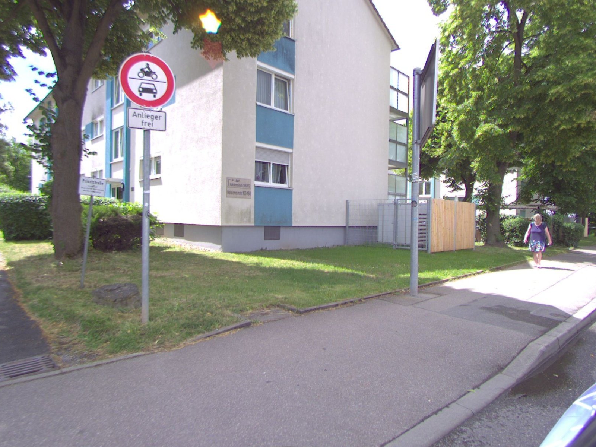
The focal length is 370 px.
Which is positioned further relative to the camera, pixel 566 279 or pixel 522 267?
pixel 522 267

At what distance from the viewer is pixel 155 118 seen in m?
4.21

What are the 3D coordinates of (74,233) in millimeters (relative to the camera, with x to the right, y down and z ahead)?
(-4910, 216, 8022)

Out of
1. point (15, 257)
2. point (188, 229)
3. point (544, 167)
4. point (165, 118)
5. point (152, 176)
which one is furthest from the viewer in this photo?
point (544, 167)

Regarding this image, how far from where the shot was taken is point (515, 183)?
33.7 meters

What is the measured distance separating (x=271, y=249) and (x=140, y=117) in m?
9.06

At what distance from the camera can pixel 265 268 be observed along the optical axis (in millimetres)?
8813

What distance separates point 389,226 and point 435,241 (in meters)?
2.49

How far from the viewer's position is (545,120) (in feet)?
50.1

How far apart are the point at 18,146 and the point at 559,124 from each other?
58.5ft

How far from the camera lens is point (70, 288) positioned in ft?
19.9

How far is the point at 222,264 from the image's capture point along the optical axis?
354 inches

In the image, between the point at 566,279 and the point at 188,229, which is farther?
the point at 188,229

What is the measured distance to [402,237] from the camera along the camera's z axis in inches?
597

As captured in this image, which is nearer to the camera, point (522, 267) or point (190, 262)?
point (190, 262)

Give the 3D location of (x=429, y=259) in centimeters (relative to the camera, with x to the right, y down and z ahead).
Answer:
(389, 104, 1107)

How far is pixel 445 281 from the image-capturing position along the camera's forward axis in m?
8.32

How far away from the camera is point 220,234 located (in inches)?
459

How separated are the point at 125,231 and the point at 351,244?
29.6ft

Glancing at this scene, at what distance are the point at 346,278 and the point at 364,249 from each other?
4.97m

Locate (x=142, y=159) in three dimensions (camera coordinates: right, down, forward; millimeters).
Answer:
(-6793, -2692, 16017)

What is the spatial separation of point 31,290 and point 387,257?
28.6 ft

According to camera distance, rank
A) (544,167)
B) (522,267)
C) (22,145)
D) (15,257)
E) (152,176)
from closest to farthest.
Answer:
(22,145)
(15,257)
(522,267)
(152,176)
(544,167)
